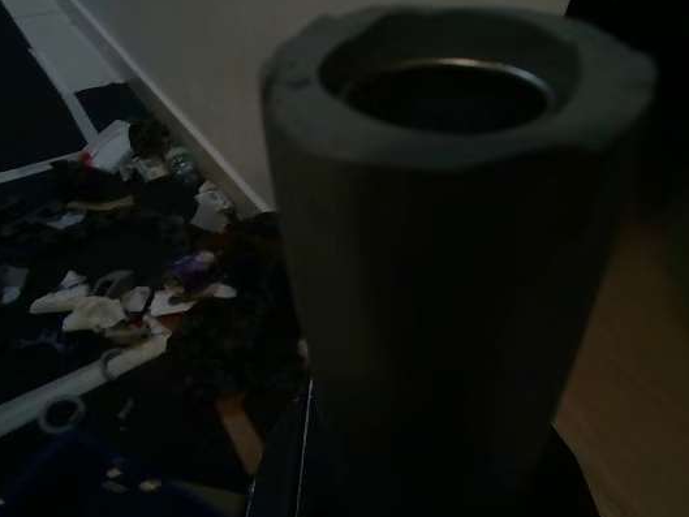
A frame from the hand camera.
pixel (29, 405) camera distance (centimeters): 82.9
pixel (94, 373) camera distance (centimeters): 87.8
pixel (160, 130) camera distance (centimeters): 124.6
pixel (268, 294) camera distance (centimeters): 87.3
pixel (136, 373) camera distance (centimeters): 88.5
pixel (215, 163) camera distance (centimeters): 117.1
